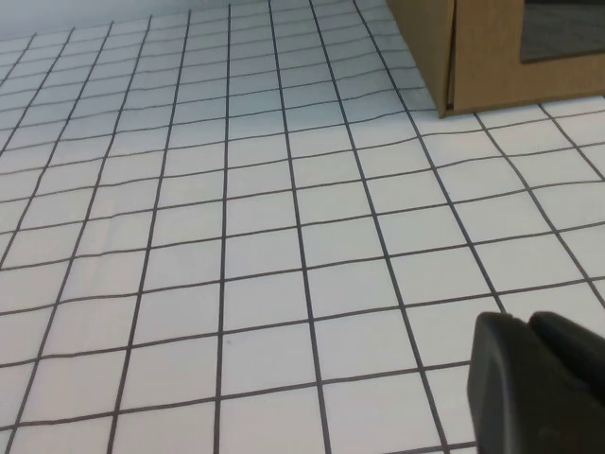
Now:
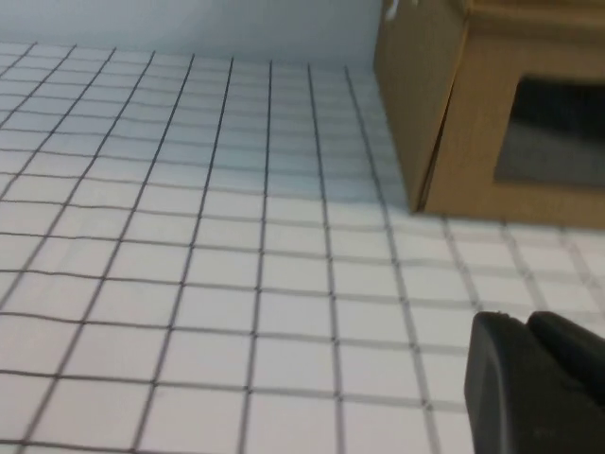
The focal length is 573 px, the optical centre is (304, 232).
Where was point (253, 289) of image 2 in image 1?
[292, 227]
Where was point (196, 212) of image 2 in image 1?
[222, 167]
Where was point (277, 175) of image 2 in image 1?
[295, 110]
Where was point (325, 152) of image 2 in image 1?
[340, 76]
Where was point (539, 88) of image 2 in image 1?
out of view
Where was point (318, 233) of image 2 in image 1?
[348, 157]
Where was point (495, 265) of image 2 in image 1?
[539, 150]
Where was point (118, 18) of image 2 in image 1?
out of view
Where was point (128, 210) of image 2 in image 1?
[155, 177]
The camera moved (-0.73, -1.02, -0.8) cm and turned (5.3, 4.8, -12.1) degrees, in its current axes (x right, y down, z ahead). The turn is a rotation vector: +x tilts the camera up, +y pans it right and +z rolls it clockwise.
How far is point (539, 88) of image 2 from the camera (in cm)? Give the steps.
Match in image 1: out of view, so can't triangulate
Estimated depth ~ 36.9 cm
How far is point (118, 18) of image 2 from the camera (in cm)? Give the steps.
Match in image 1: out of view, so can't triangulate
Estimated depth ~ 63.6 cm
